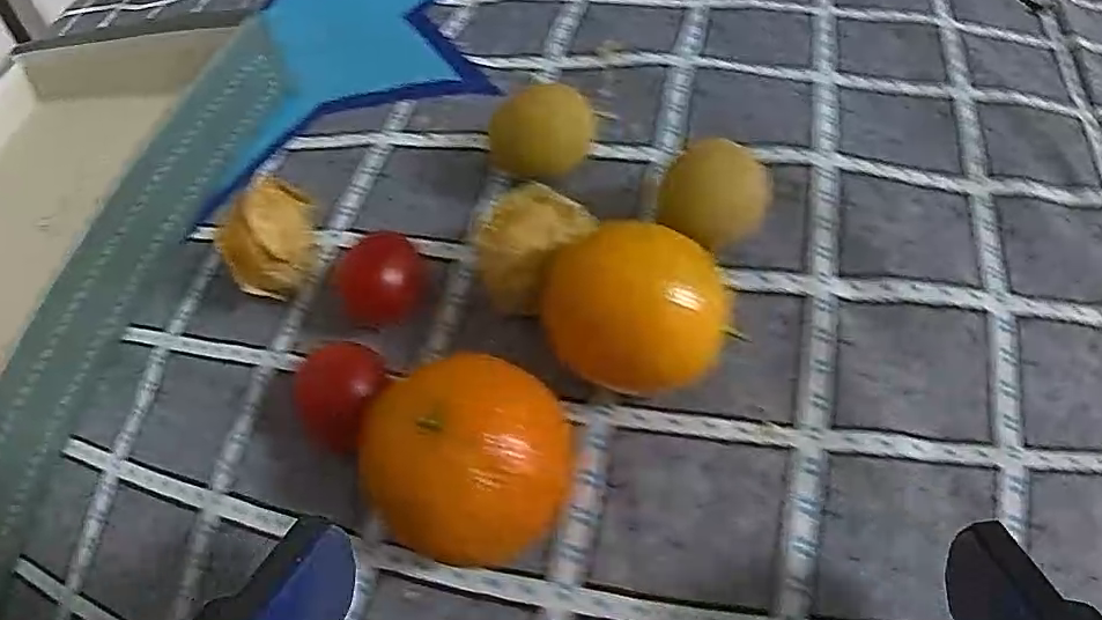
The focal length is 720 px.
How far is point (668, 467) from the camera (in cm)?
13.9
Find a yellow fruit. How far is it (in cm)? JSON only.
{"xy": [718, 192], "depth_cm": 15.5}
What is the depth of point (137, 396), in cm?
16.0
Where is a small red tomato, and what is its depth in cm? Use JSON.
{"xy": [339, 381], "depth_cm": 13.7}
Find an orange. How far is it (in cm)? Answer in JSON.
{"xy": [467, 448], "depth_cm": 11.3}
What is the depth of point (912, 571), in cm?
12.3
